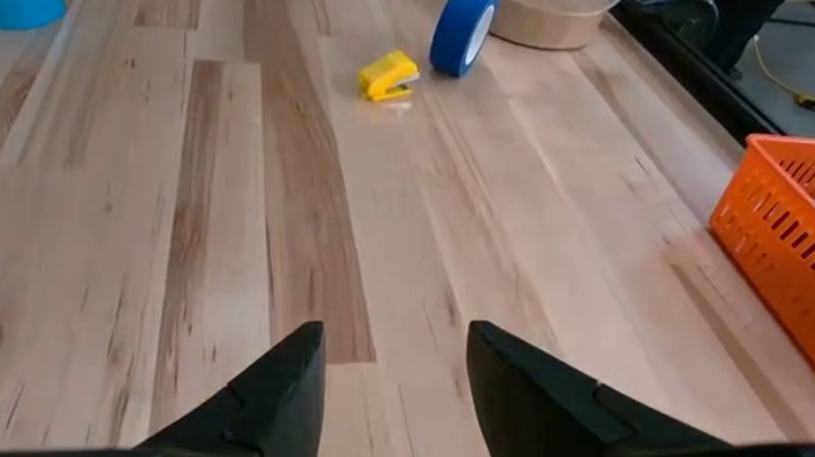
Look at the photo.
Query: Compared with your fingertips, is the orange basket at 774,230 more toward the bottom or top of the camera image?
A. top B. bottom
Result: A
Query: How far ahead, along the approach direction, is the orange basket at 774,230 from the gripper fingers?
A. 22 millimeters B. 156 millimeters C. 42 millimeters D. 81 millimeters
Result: B
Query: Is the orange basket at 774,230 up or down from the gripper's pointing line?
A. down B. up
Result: A
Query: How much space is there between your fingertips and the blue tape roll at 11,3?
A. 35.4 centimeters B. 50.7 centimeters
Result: A
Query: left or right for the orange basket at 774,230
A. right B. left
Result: A
